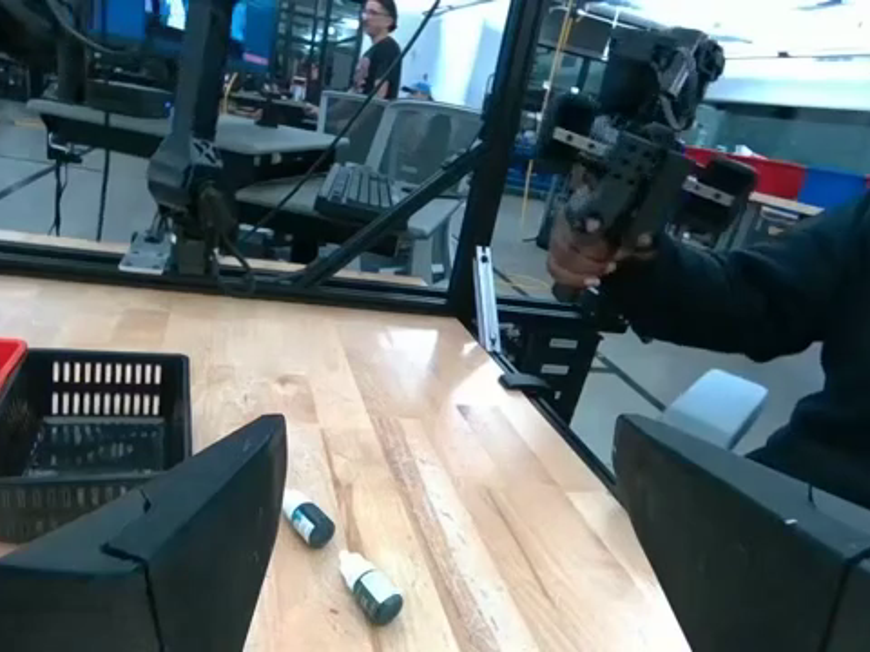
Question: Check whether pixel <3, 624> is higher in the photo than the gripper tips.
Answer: No

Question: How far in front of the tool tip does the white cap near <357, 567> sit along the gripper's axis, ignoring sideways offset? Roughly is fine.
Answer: ~0.17 metres

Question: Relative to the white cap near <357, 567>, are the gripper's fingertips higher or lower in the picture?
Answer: Higher

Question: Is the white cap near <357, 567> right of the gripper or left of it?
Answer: Left

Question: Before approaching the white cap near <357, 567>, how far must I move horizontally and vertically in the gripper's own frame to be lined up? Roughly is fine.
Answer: Left by 0.03 metres, down by 0.18 metres

